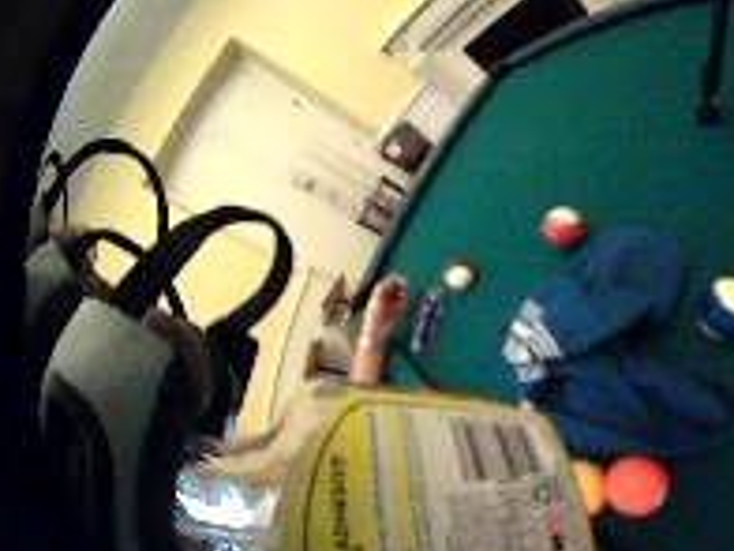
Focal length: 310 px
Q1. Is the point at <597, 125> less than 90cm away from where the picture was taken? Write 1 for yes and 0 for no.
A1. 1

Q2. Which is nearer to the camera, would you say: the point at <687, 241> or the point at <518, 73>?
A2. point at <687, 241>

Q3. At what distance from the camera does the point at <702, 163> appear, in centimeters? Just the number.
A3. 19.2

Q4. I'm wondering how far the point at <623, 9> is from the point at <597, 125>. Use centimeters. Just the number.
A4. 62.0

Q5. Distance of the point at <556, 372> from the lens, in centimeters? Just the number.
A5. 26.1

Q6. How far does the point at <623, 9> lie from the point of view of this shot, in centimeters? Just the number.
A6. 45.5

